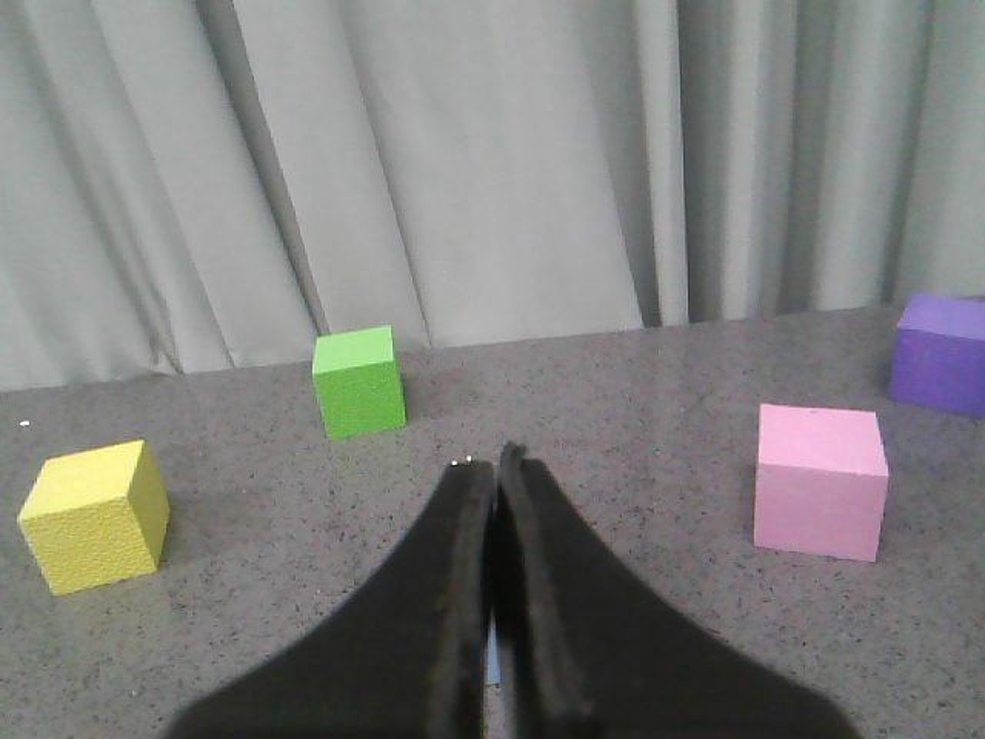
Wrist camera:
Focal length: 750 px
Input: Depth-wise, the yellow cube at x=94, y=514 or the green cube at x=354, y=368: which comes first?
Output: That's the yellow cube.
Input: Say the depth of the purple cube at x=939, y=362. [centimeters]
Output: Somewhere near 51.1cm.
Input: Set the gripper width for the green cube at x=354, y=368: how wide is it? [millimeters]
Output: Best guess: 61mm.
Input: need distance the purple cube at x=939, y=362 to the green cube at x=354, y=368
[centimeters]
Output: It comes to 40.4cm.
